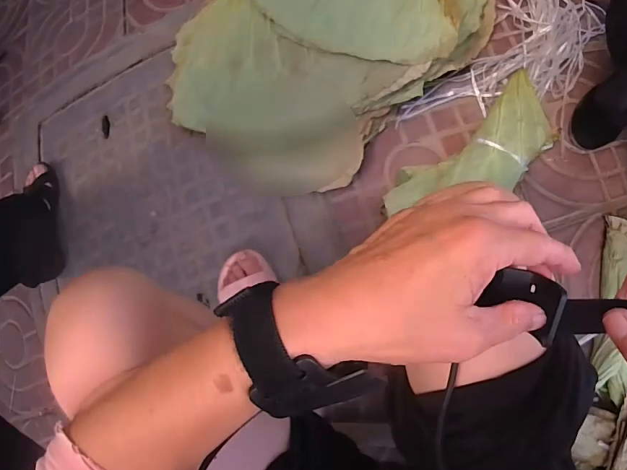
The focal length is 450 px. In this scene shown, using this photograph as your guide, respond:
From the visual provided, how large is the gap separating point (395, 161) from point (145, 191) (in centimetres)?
47.5

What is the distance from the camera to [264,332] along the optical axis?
0.186 m

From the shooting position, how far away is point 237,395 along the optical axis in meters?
0.187

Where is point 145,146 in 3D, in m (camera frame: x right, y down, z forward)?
(-0.341, -0.178, 0.834)

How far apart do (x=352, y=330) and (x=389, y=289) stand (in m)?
0.023

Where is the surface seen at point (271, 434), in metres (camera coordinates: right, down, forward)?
(-0.043, 0.172, 0.363)

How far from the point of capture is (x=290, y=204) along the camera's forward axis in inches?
29.16

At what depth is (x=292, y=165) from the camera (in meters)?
0.717

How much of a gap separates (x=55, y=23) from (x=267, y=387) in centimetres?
127.4

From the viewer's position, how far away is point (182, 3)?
87.4 cm

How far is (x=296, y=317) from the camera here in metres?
0.189

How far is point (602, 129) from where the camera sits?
2.067ft

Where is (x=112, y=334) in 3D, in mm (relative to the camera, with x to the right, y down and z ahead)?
(-125, 56, 247)

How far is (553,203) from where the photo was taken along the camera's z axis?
2.191ft

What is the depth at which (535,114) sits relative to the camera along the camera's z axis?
0.612 metres
